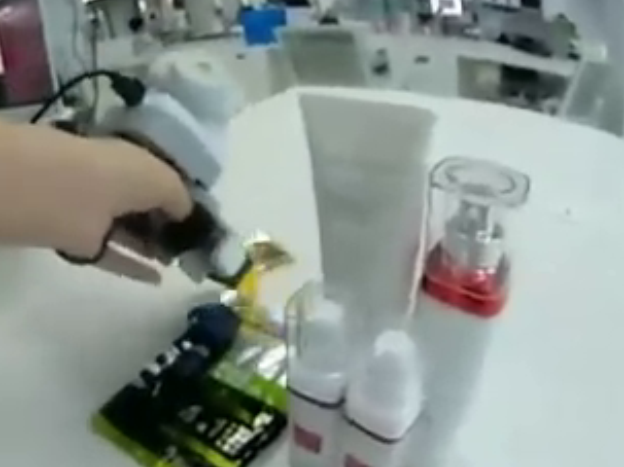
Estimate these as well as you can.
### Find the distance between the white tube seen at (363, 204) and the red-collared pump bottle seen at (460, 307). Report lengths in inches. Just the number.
2.3

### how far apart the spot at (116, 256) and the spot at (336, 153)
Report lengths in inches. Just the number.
6.5

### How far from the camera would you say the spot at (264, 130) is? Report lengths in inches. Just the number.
32.6

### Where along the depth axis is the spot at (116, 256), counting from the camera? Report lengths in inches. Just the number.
10.4

